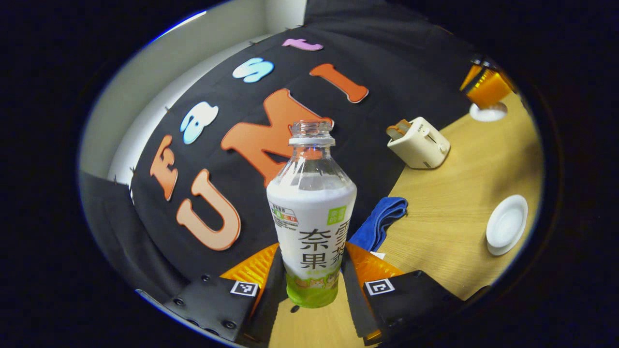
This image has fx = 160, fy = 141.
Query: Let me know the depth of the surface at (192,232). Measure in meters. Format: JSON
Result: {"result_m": 0.466}
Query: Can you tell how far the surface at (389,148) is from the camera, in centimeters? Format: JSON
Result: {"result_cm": 53.7}
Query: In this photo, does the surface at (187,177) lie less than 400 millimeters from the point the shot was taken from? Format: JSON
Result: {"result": false}
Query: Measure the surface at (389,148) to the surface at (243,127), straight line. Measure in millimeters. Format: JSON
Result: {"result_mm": 569}
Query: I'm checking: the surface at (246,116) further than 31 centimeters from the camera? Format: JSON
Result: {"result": true}
